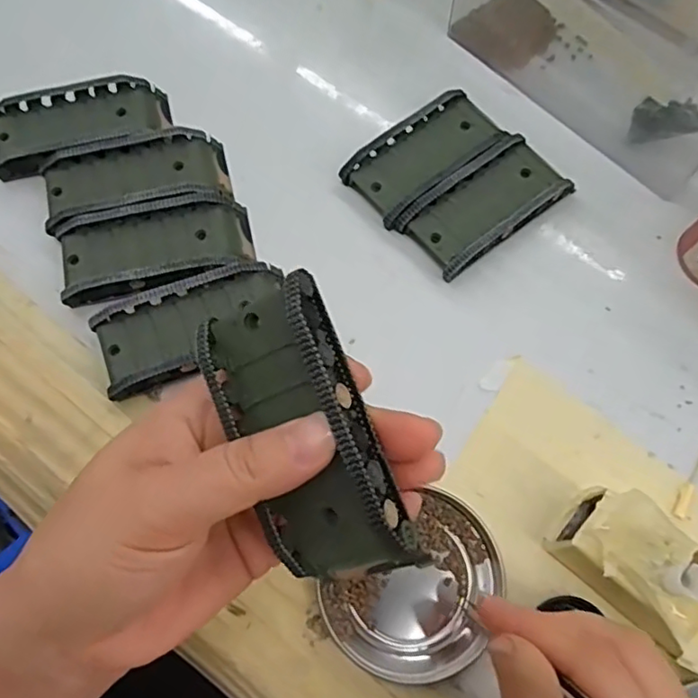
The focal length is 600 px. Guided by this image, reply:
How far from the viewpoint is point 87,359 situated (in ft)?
0.941

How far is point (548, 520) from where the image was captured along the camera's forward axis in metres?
0.275

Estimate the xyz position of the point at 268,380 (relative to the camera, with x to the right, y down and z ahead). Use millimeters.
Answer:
(-26, 10, 190)

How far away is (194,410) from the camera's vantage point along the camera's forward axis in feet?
0.652

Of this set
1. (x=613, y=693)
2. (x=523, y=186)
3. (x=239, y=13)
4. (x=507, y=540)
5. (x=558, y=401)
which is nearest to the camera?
(x=613, y=693)

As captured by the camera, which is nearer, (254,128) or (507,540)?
(507,540)

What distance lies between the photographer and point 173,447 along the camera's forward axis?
7.33 inches

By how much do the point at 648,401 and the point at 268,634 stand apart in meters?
0.212

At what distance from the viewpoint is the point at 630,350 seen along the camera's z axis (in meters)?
0.311

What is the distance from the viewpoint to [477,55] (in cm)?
38.1

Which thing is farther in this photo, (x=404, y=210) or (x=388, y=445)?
(x=404, y=210)

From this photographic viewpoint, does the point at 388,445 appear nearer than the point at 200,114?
Yes

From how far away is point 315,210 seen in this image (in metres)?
0.331

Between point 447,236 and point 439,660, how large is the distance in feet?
0.668

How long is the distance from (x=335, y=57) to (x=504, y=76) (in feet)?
0.346

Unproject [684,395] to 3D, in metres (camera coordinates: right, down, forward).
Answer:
(0.168, 0.023, 0.303)

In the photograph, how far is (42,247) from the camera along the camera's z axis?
0.312 metres

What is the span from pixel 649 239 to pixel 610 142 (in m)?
0.066

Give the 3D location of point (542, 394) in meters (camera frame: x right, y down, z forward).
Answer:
(0.097, 0.023, 0.301)

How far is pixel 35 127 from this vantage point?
0.336 m

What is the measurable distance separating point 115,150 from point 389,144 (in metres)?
0.151

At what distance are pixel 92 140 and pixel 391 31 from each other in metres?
0.200

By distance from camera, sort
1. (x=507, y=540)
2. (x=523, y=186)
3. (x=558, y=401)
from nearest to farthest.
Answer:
(x=507, y=540)
(x=558, y=401)
(x=523, y=186)
